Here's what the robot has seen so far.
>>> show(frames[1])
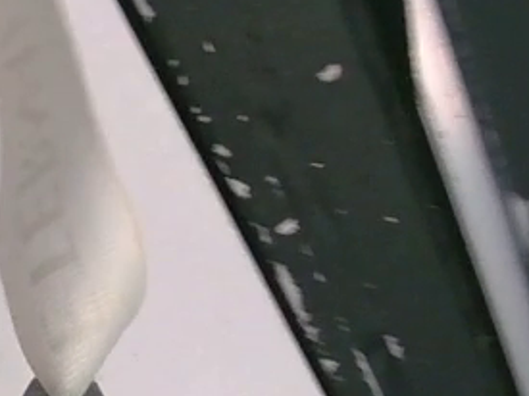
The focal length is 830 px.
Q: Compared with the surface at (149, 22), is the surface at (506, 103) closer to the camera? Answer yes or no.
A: no
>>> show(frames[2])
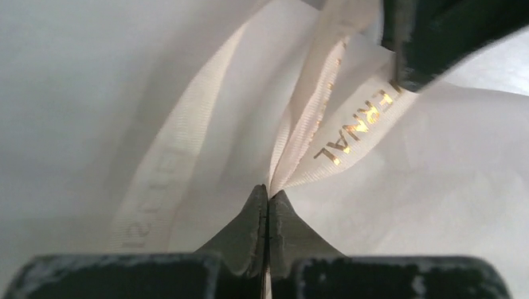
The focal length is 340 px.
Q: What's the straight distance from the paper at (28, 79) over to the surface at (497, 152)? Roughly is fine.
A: 25 centimeters
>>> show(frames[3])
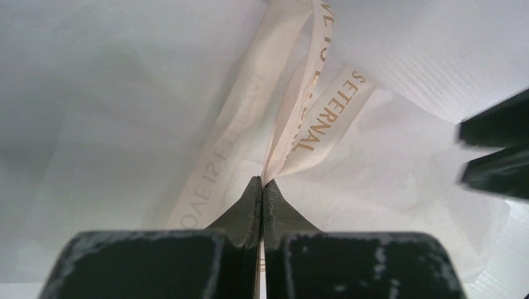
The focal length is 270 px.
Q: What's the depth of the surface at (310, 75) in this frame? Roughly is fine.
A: 14 centimeters
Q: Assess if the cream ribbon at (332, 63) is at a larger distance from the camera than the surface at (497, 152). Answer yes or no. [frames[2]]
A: no
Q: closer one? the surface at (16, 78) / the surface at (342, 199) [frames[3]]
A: the surface at (16, 78)
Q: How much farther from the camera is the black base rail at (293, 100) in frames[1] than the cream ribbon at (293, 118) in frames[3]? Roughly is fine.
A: 7 centimeters
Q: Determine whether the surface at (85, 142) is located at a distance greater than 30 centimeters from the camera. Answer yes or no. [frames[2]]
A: no
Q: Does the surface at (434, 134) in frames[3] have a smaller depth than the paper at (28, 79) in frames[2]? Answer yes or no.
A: no
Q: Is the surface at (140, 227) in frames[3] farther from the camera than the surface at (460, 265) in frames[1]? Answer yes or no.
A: no
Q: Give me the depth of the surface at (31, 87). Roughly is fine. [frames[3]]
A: 14 centimeters
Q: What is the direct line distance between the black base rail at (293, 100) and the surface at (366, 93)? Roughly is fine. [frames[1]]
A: 2 centimeters
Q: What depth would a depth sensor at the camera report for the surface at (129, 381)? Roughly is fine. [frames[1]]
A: 22 centimeters
